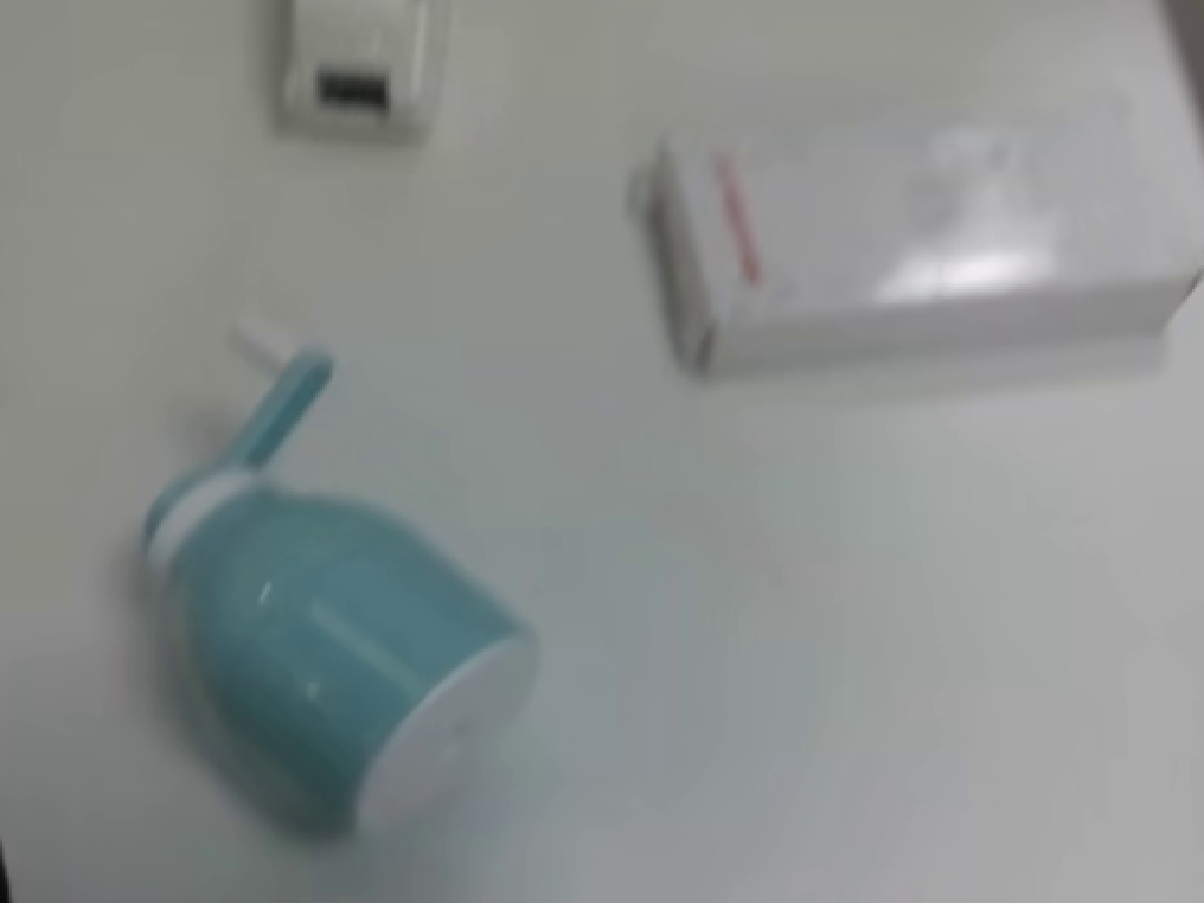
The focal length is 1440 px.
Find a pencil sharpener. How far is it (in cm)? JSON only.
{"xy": [323, 643], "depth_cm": 29.7}
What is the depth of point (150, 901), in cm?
35.9
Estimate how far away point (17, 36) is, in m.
0.500
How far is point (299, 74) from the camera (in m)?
0.454
